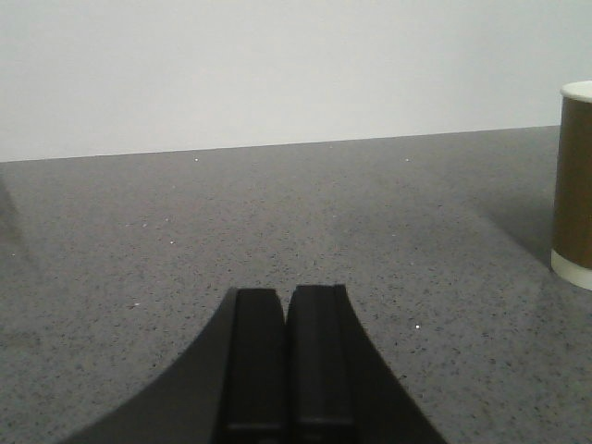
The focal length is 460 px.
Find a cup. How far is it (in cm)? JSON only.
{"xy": [573, 185], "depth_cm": 30.5}
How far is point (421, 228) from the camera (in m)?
0.412
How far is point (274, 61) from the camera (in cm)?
65.5
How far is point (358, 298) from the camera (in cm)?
31.5
